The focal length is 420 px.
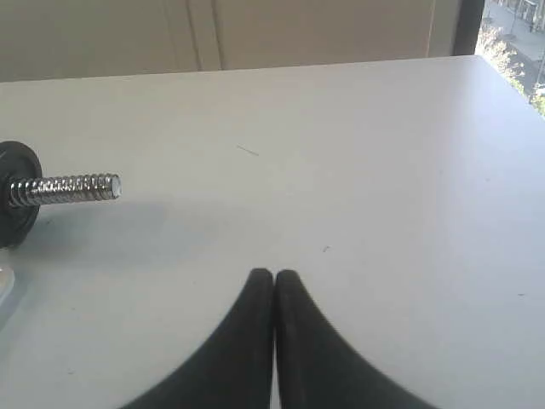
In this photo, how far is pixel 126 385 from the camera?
0.270m

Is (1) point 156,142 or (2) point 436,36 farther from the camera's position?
(2) point 436,36

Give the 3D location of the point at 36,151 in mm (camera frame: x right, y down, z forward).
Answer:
(-291, -44, 524)

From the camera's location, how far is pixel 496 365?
0.856 ft

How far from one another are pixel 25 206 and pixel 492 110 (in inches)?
20.39

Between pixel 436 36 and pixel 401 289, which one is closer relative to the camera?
pixel 401 289

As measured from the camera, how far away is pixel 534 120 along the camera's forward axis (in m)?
0.485

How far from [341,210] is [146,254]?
17.8 cm

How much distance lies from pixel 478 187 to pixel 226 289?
0.253 m

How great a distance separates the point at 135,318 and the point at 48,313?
7.0 centimetres

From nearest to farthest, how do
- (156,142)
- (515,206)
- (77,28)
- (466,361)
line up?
(466,361), (515,206), (156,142), (77,28)

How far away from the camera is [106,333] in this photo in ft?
0.993

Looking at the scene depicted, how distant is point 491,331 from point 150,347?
0.752ft

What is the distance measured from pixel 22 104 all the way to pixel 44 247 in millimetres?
364

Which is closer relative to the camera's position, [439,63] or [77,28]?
[439,63]

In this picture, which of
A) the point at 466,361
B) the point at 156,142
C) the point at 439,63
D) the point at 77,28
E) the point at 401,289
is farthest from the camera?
the point at 77,28

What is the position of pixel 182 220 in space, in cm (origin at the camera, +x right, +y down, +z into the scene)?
(-8.4, 3.1, 39.5)

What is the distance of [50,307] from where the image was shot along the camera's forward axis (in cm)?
32.6

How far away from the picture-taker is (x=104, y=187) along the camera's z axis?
368mm

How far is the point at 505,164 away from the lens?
0.422 meters

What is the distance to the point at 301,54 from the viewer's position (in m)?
0.907

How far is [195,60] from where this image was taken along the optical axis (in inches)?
36.17

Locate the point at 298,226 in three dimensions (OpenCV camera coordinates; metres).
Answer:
(0.024, 0.035, 0.375)
